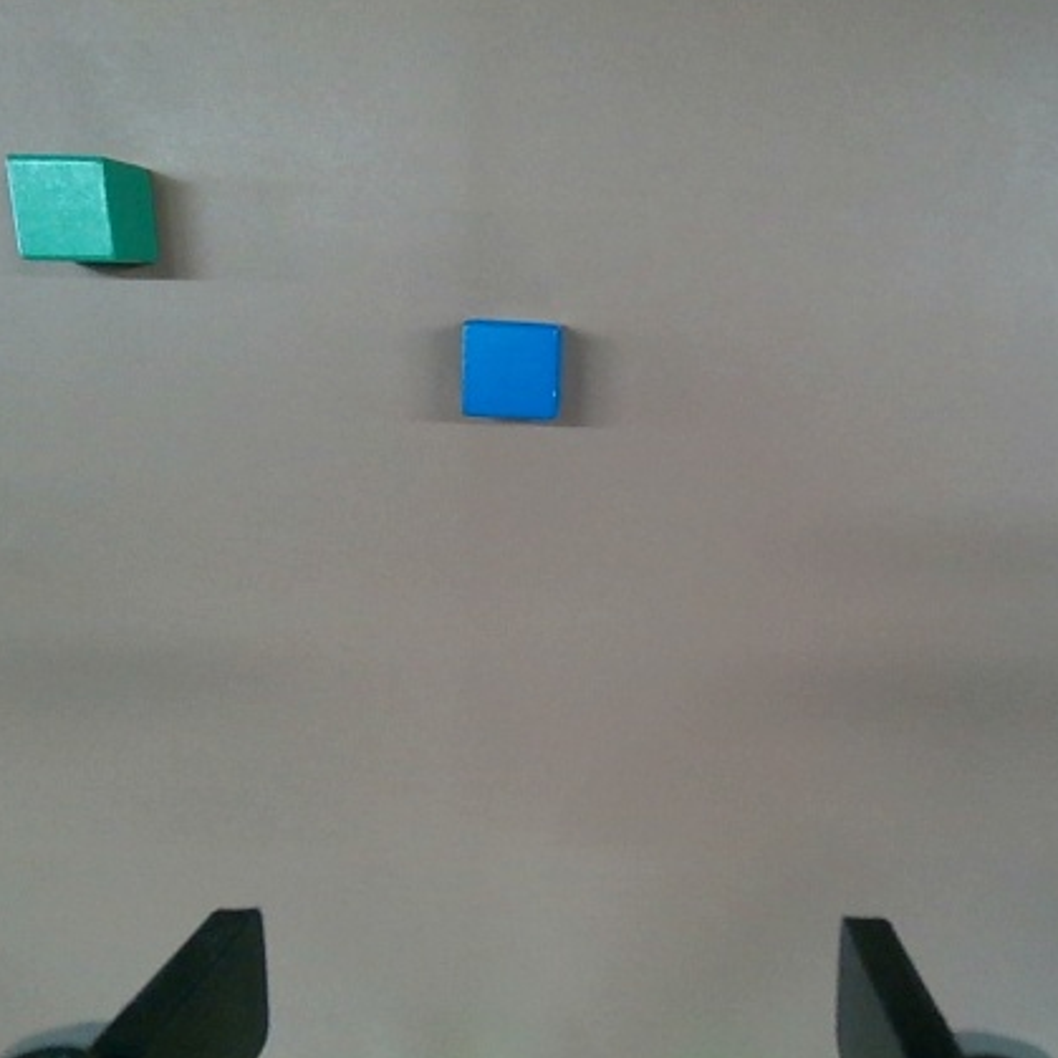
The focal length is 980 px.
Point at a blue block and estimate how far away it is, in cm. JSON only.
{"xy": [511, 357], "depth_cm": 51.4}
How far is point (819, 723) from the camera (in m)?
0.623
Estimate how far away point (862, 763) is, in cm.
63.2
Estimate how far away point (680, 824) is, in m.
0.643
